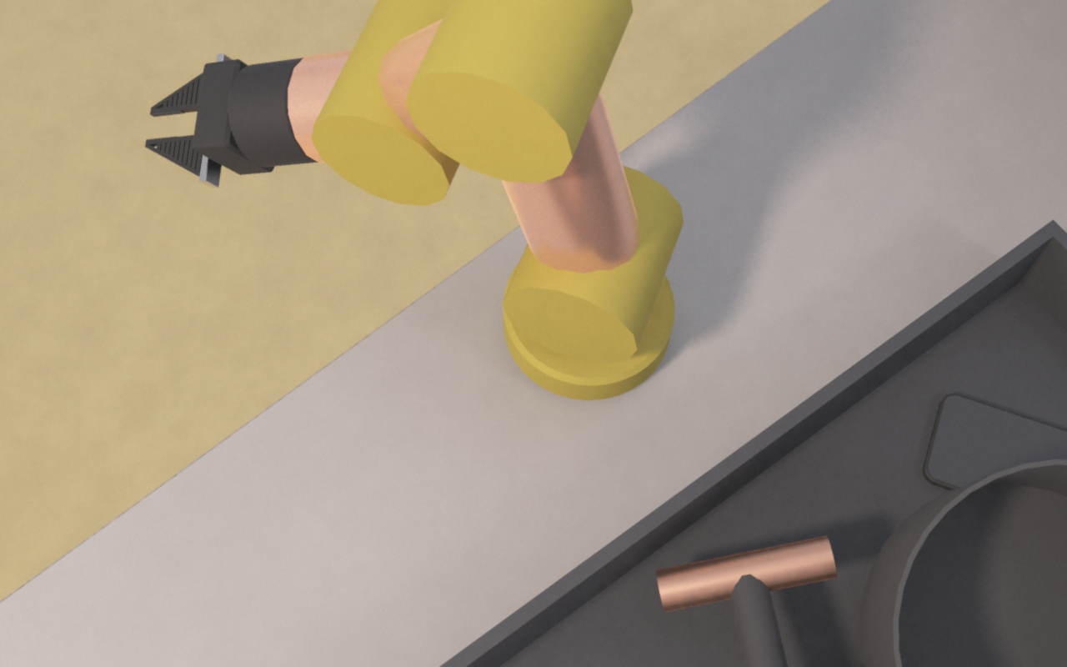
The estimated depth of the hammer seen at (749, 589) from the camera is 850mm.
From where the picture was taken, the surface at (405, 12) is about 852mm away.
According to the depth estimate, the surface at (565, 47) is 696mm from the camera.
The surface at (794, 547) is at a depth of 859mm.
